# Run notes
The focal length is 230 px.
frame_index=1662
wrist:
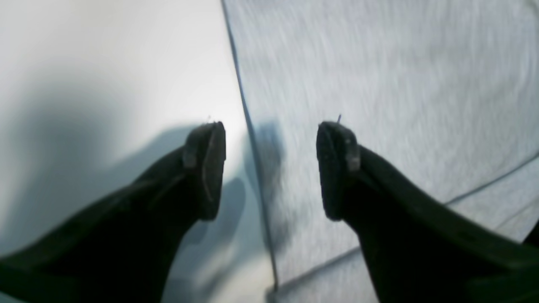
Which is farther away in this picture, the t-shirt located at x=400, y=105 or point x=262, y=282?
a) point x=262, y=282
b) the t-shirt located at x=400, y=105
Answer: b)
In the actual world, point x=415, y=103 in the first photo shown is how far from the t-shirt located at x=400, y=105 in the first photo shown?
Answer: 1.9 cm.
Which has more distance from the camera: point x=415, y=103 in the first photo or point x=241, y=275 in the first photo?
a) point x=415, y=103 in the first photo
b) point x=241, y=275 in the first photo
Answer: a)
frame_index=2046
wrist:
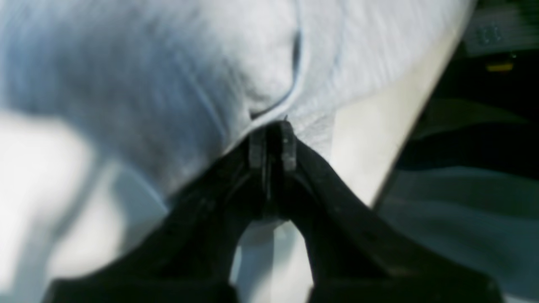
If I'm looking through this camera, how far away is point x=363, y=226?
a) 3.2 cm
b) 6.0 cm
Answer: b)
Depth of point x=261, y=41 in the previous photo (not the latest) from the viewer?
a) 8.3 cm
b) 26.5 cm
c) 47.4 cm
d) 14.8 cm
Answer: d)
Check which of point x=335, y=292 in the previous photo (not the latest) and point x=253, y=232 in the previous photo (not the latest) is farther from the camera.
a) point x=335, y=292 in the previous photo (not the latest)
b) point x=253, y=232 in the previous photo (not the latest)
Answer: a)
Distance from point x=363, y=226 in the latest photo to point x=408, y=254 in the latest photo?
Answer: 1.1 cm.
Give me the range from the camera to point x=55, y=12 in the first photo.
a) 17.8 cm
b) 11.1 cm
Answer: b)
